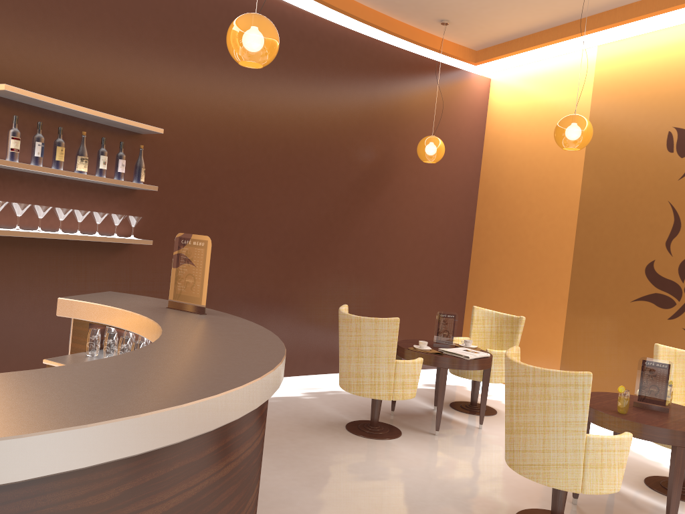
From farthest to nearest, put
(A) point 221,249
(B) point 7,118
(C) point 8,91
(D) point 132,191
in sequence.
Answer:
(A) point 221,249 > (D) point 132,191 > (B) point 7,118 > (C) point 8,91

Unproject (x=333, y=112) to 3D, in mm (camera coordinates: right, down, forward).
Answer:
(-95, -1514, 6232)

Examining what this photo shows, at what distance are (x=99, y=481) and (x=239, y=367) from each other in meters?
0.67

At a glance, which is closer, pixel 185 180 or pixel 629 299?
pixel 185 180

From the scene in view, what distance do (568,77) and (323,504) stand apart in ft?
17.1

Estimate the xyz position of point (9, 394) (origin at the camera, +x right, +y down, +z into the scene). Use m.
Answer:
(-0.82, 0.34, 1.46)

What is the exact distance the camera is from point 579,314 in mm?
6138

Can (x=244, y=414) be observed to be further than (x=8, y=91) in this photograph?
No

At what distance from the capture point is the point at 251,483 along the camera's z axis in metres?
2.12

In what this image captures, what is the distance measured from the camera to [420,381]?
7080 mm

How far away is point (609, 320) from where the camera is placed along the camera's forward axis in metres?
5.84

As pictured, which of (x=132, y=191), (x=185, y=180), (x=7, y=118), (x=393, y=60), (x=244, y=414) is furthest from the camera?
(x=393, y=60)

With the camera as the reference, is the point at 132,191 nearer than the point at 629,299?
Yes

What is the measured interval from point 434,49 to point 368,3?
1102 millimetres

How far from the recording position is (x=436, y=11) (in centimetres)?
608

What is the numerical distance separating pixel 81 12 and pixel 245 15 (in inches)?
65.6

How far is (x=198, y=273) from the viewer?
10.3 ft

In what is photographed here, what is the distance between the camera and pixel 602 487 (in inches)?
126

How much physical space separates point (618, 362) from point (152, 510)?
17.2 ft

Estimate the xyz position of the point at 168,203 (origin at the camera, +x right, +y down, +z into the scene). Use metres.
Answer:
(-1.47, -0.45, 5.00)

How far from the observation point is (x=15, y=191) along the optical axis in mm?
3914

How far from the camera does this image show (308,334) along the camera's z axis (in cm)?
628

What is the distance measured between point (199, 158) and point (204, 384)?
376 cm
